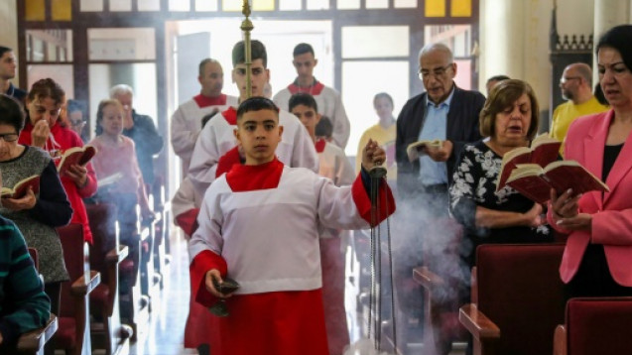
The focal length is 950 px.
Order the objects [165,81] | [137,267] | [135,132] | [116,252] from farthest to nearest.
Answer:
[165,81]
[135,132]
[137,267]
[116,252]

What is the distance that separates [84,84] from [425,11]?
4137 mm

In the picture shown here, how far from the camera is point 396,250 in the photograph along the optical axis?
552cm

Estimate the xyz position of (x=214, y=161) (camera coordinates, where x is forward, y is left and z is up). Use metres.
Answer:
(4.75, 0.51, 0.08)

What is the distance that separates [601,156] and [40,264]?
2.43m

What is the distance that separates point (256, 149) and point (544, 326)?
1.39 metres

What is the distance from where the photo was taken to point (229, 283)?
3.23 meters

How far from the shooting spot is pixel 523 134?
160 inches

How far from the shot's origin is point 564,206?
2945 millimetres

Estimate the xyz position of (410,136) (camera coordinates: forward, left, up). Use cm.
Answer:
(538, -53, 23)

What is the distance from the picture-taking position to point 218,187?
137 inches

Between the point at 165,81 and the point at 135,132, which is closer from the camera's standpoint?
the point at 135,132

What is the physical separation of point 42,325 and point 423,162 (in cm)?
238

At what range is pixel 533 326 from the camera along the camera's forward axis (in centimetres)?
382

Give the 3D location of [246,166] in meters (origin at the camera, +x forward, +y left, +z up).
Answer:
(3.48, 0.26, 0.04)

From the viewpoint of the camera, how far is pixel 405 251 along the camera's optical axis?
5.47 m

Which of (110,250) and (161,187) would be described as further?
(161,187)

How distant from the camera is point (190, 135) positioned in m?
6.62

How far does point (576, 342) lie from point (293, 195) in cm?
115

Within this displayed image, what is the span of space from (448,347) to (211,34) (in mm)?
7813

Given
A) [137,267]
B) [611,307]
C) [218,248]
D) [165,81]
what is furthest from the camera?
[165,81]

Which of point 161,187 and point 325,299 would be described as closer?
point 325,299

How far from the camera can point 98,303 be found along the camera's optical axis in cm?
548
